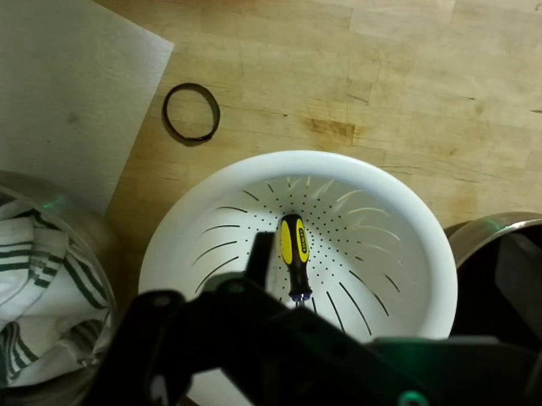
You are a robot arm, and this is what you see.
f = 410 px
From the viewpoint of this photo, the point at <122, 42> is 428 mm away.
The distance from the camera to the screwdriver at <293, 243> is 443 mm.
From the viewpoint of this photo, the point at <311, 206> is 471 mm away.
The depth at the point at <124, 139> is 454 mm.
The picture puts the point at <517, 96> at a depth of 428 mm.
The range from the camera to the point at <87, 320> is 454 mm.
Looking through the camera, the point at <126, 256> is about 490 mm away.
